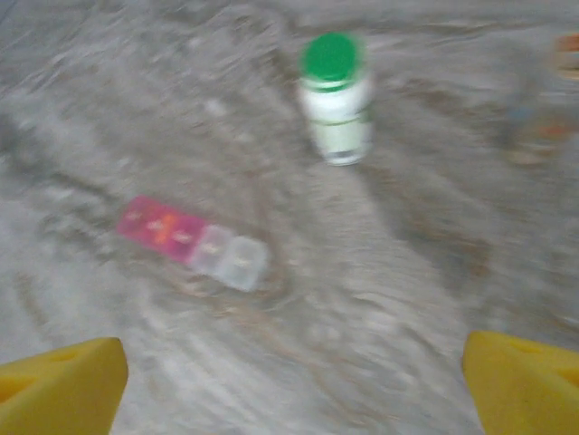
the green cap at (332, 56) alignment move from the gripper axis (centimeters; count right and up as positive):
(2.7, 6.9)
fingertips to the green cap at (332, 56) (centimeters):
20.2
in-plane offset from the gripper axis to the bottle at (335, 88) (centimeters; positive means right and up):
(2.9, 5.0)
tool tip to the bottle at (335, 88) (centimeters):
18.9
